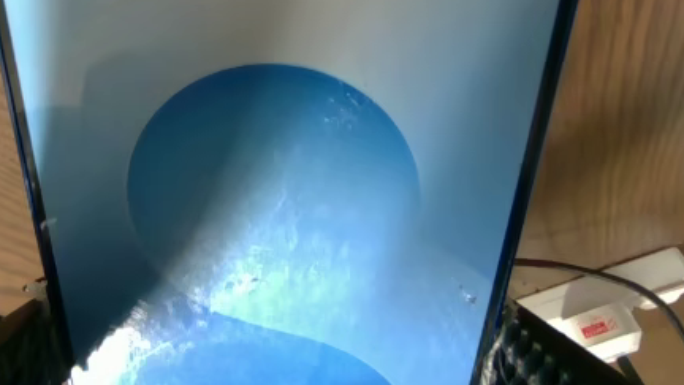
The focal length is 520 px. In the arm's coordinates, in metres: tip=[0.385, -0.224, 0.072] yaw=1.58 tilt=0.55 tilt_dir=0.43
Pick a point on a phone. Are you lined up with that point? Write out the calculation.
Phone: pixel (282, 22)
Where the gripper would land: (272, 326)
Error right in the image ~ 0.006 m
Error up in the image ~ 0.054 m
Image right, in the arm's axes = (cos(yaw), sin(yaw)) = (cos(1.58), sin(1.58)) = (-0.009, 1.000)
Image up, in the arm's axes = (-sin(yaw), cos(yaw)) = (-1.000, -0.009)
Move = error right * image right + error up * image up = 0.006 * (-0.009, 1.000) + 0.054 * (-1.000, -0.009) = (-0.054, 0.006) m
Goal = tip + move = (0.385, -0.224) + (-0.054, 0.006) = (0.331, -0.218) m
Distance to move = sqrt((-0.054)**2 + 0.006**2) = 0.054 m
Lined up (within 0.02 m)? 0.054 >= 0.02, so no
